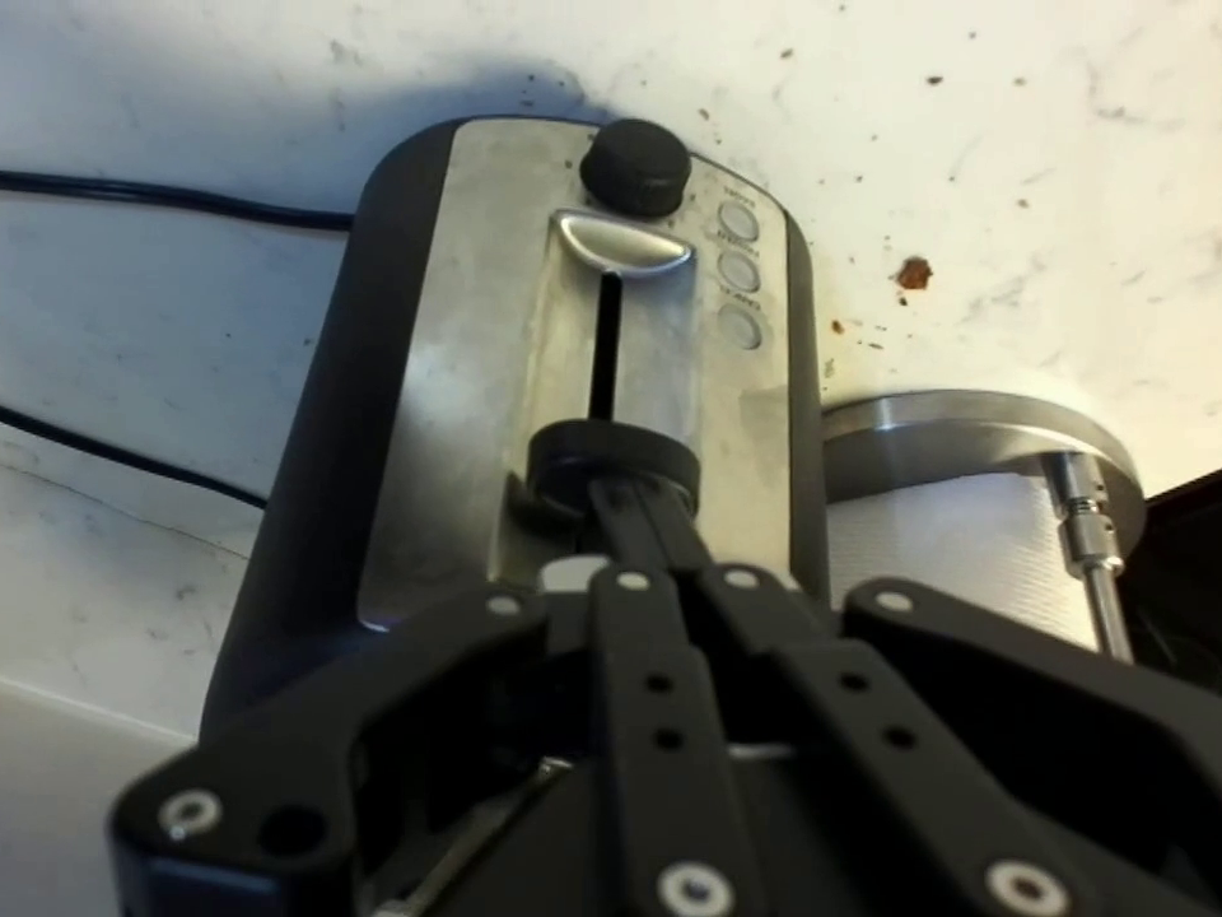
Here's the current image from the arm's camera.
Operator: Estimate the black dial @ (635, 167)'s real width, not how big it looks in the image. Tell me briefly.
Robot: About 0.026 m across.
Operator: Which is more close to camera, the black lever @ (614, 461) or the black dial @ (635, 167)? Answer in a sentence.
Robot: The black lever sits closer.
